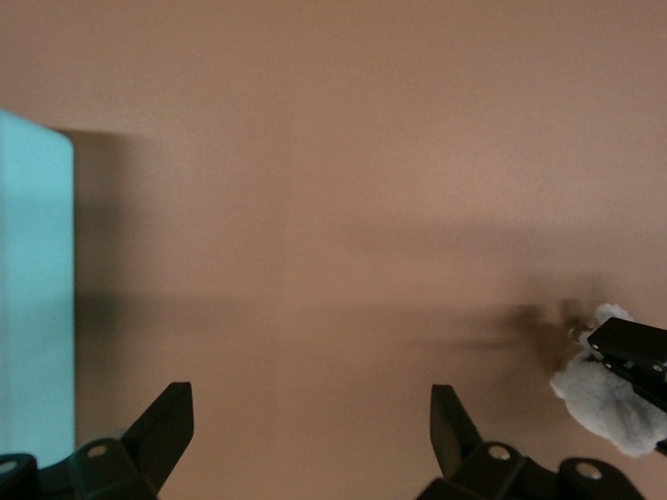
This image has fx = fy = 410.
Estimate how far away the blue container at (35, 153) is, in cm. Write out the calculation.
Physical size: about 23.2 cm
Opposite edges: (37, 125), (37, 456)
Size in pixels = 456 - 125 = 331 px
Depth = focal length * physical size / size in pixels = 410 * 23.2 / 331 = 28.7 cm
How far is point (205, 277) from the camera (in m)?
0.339
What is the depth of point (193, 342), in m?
0.346
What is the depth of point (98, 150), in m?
0.318
